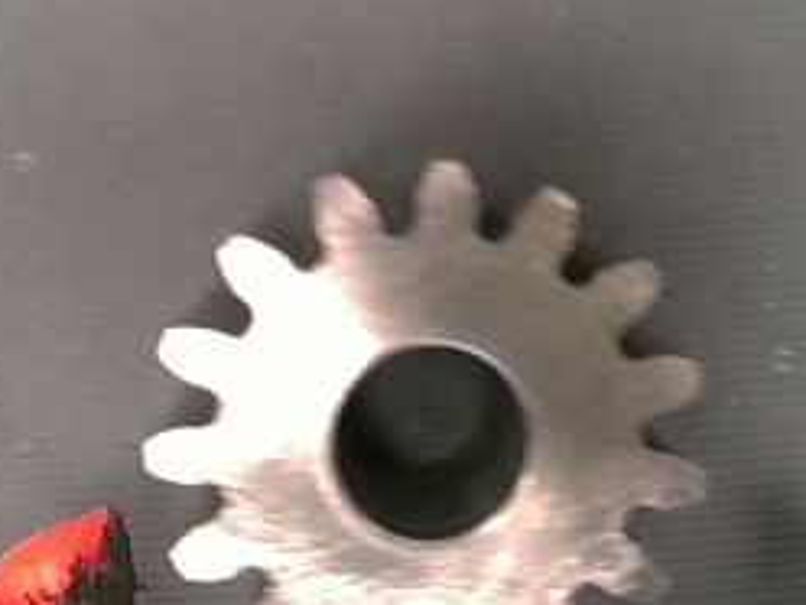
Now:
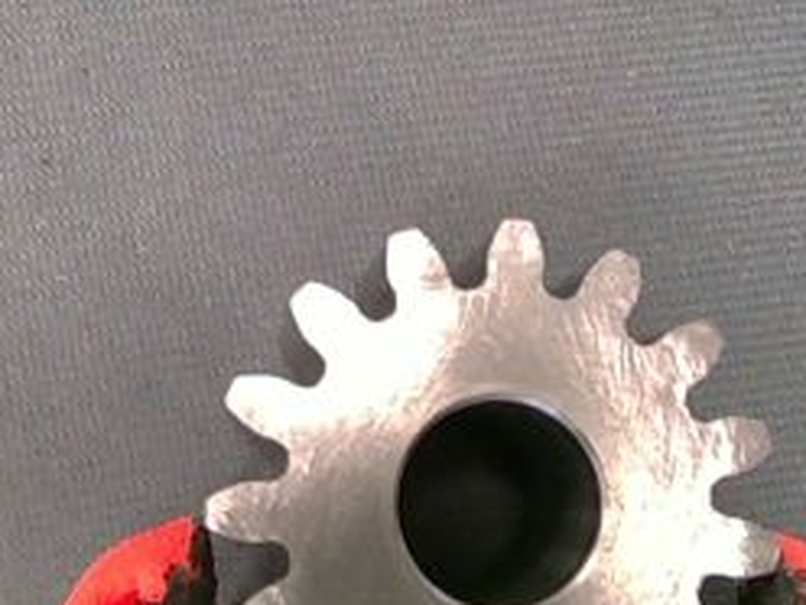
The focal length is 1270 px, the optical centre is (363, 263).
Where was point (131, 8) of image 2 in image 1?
out of view
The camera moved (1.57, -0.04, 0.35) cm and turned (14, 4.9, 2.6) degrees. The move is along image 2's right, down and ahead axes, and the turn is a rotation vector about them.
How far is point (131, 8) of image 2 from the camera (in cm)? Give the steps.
Same point in image 1: out of view, so can't triangulate
Depth by eye: about 11.6 cm
